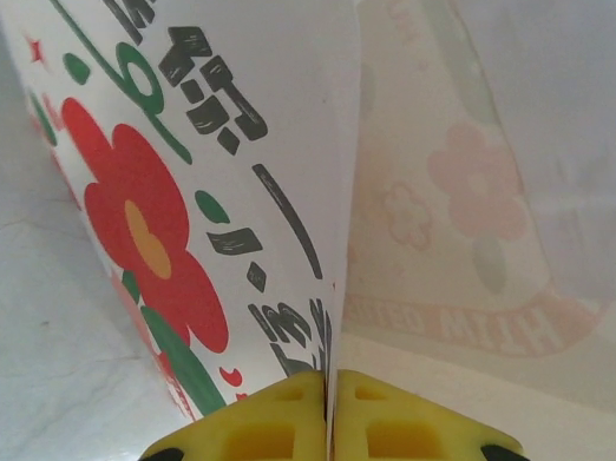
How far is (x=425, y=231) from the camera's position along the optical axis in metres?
0.165

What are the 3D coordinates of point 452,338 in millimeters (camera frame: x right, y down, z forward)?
(52, 39, 164)

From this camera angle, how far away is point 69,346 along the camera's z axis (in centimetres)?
27.4

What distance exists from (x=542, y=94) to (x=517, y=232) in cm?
4.4

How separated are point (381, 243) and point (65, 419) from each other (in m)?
0.220

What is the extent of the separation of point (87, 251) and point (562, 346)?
0.254 metres

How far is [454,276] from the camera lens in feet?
0.530

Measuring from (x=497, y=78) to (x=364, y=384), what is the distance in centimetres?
11.1

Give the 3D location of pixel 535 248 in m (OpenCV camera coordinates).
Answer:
(0.073, 0.006, 0.145)

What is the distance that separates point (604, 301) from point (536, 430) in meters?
0.048

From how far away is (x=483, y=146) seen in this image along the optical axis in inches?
5.97

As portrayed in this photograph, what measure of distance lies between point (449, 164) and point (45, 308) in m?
0.238

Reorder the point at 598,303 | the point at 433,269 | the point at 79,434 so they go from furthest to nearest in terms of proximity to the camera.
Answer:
the point at 79,434 → the point at 433,269 → the point at 598,303

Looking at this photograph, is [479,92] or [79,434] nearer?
[479,92]

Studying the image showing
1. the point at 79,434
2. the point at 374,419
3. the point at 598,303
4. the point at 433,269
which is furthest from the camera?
the point at 79,434

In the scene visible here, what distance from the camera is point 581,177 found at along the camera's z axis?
135 millimetres

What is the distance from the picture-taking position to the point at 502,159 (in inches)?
5.85

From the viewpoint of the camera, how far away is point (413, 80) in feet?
0.528

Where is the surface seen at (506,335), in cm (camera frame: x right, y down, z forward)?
(6.7, 3.5, 15.3)

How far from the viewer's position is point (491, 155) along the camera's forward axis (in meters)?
0.150

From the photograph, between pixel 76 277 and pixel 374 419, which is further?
pixel 76 277

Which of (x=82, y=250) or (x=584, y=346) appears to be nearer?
(x=584, y=346)

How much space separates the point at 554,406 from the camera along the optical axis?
14.6cm
